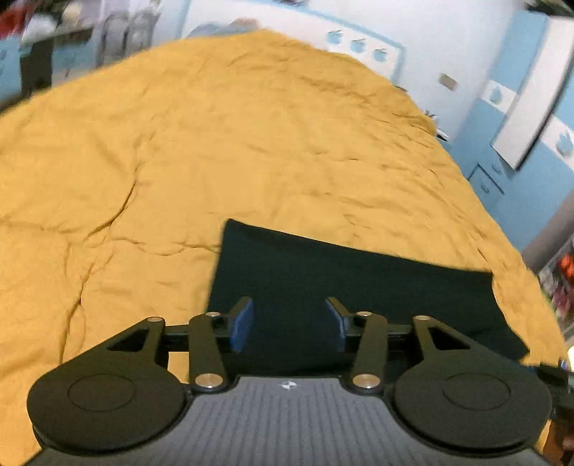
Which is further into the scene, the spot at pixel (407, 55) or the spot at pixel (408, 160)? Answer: The spot at pixel (407, 55) sits farther back.
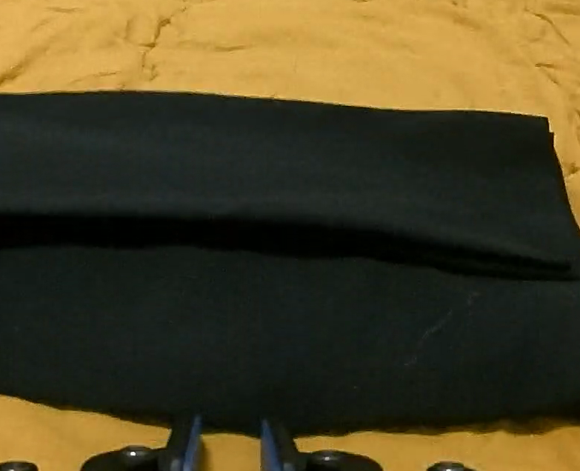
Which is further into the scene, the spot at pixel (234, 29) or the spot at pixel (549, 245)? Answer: The spot at pixel (234, 29) sits farther back.
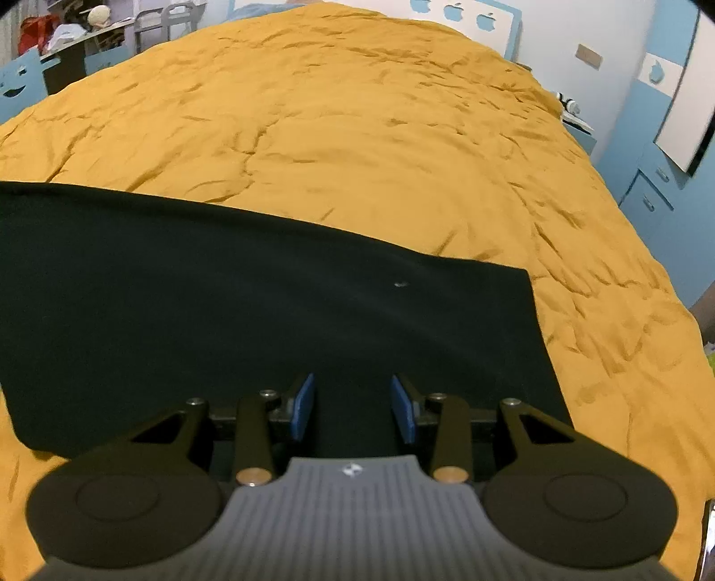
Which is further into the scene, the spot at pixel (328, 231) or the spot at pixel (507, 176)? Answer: The spot at pixel (507, 176) sits farther back.
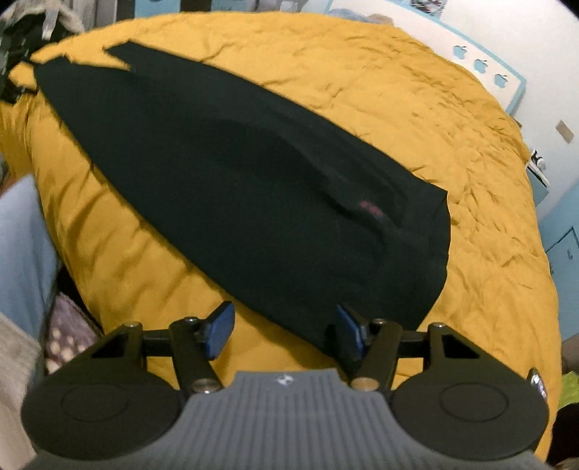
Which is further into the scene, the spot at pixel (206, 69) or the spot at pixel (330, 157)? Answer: The spot at pixel (206, 69) sits farther back.
